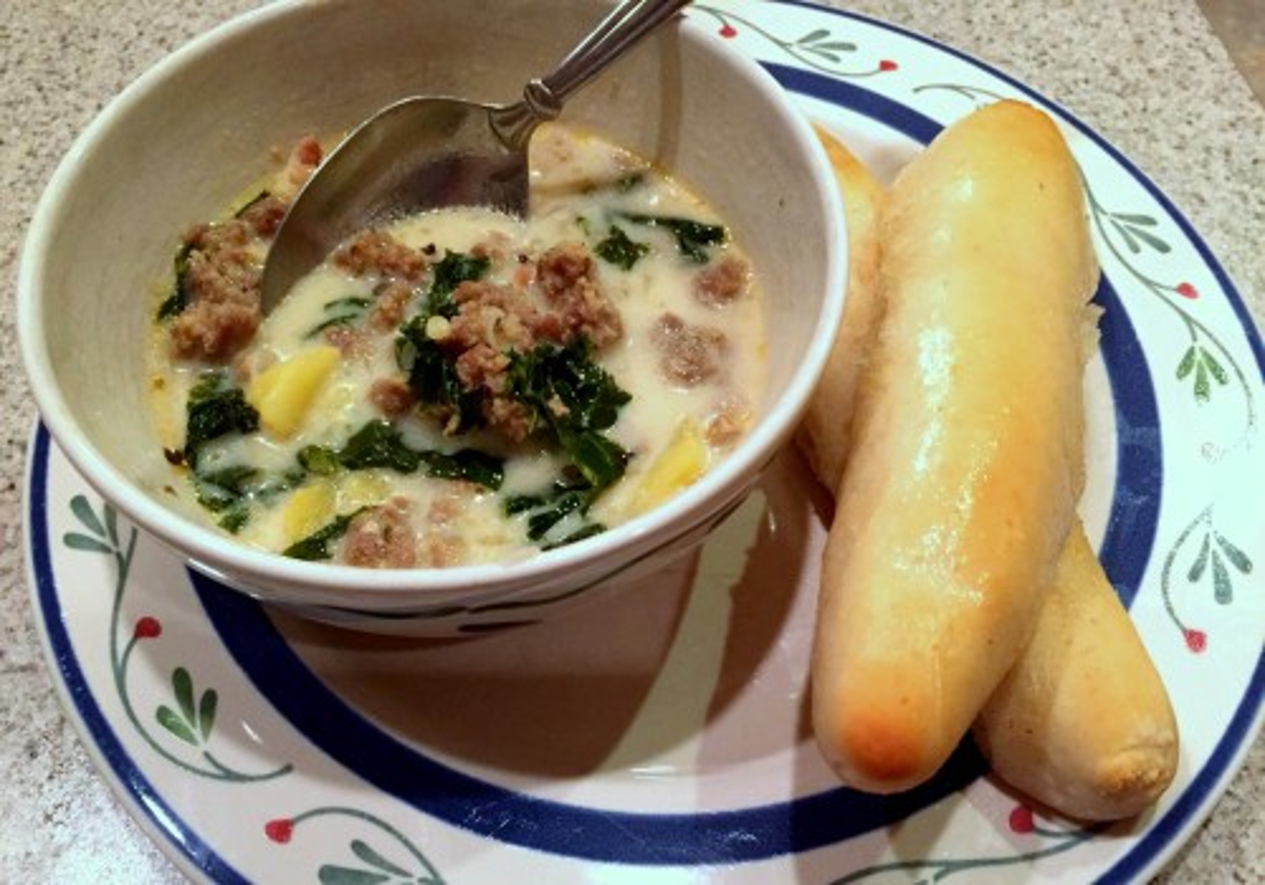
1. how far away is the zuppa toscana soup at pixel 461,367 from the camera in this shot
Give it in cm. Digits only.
42.1
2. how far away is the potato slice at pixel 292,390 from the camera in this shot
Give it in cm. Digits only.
42.7
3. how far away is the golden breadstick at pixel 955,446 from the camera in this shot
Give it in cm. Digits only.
39.8
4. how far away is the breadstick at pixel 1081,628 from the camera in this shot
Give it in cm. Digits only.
40.0
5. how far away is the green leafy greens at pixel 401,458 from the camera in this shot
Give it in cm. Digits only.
41.9
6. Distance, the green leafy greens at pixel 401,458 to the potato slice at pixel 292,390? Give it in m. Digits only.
0.030
